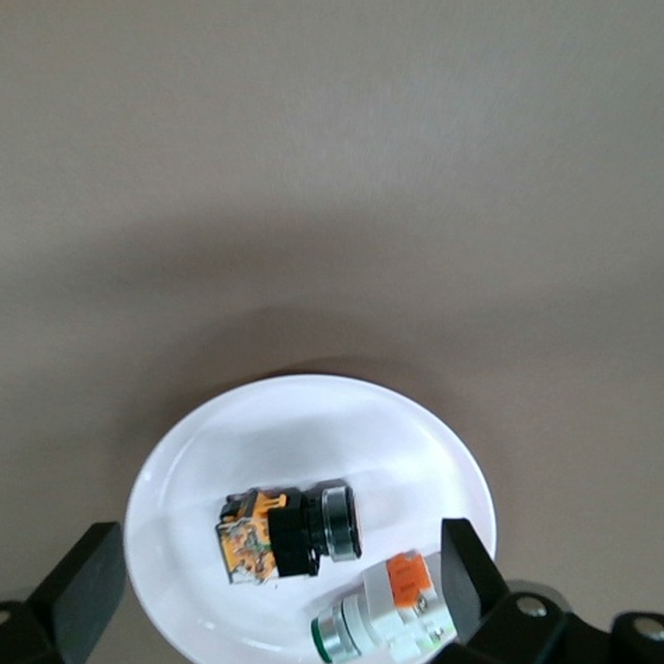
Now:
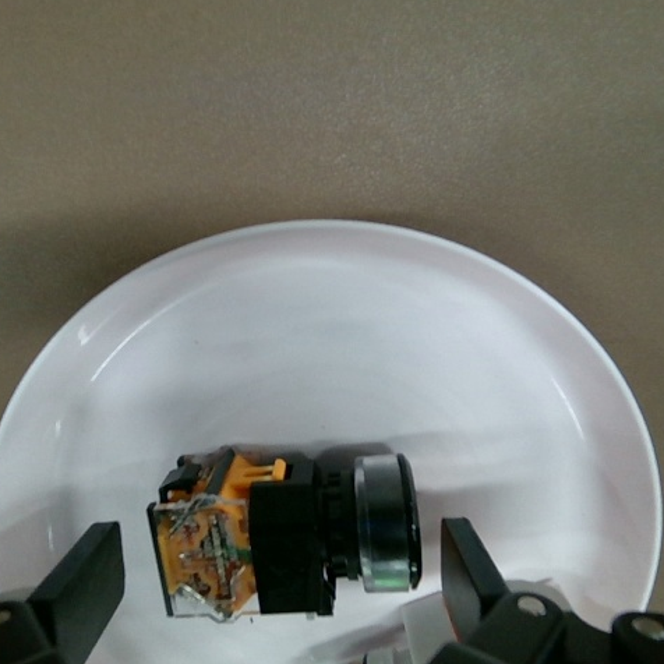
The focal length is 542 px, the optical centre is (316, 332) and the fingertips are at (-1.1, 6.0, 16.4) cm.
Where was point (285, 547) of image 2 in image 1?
[288, 541]
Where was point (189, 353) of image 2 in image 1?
[228, 440]
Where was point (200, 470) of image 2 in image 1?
[239, 504]
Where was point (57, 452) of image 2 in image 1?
[159, 500]
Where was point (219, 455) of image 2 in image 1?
[249, 493]
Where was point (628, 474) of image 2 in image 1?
[475, 486]
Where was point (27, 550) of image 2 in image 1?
[147, 555]
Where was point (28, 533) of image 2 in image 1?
[147, 546]
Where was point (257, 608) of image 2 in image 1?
[277, 575]
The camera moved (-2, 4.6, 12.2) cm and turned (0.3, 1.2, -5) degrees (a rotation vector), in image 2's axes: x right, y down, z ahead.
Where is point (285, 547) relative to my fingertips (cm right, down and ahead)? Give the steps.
Match in image 1: (288, 541)
Lens distortion: small
Corrected for the turn = (288, 541) rotated by (-0.3, -1.2, 5) degrees = (258, 541)
Shift in x = 258 - 285 = -27 px
Pixels from centre = 258 - 316 = -58 px
Depth = (focal length × move right - pixels from centre × move ahead) / shift = (542 × (-2) - (-58) × 12.2) / (-27) = (-1084 - (-707.6)) / (-27) = -376.4 / (-27) = 13.9 cm
Right of the camera = (x - centre x) × depth / focal length = (285 - 316) × 13.9 / 542 = -0.8 cm
Down from the camera = (y - centre y) × depth / focal length = (547 - 332) × 13.9 / 542 = 5.5 cm
Offset = (right, down, depth) - fingertips = (-0.8, 5.5, 13.9) - (-1.1, 6.0, 16.4) = (0.3, -0.5, -2.5) cm
If I closed now, would that point be between the fingertips? maybe
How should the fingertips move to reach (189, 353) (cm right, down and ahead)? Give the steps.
Match in image 1: (228, 440)
Lens distortion: small
Corrected for the turn = (228, 440) rotated by (-0.3, -1.2, 5) degrees = (207, 435)
Shift in y = 435 - 353 = 82 px
Pixels from centre = 435 - 332 = 103 px
Depth = (focal length × move down - pixels from centre × move ahead) / shift = (542 × 4.6 - 103 × 12.2) / 82 = (2493.2 - 1256.6) / 82 = 1236.6 / 82 = 15.1 cm
Right of the camera = (x - centre x) × depth / focal length = (189 - 316) × 15.1 / 542 = -3.5 cm
Down from the camera = (y - centre y) × depth / focal length = (353 - 332) × 15.1 / 542 = 0.6 cm
Offset = (right, down, depth) - fingertips = (-3.5, 0.6, 15.1) - (-1.1, 6.0, 16.4) = (-2.4, -5.4, -1.3) cm
If I closed now, would that point be between the fingertips? no
